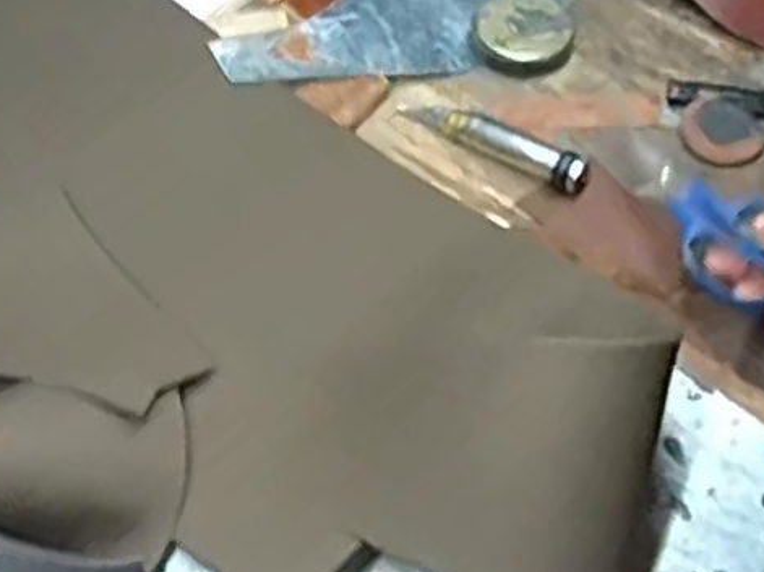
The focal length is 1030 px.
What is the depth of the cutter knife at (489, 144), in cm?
74.2
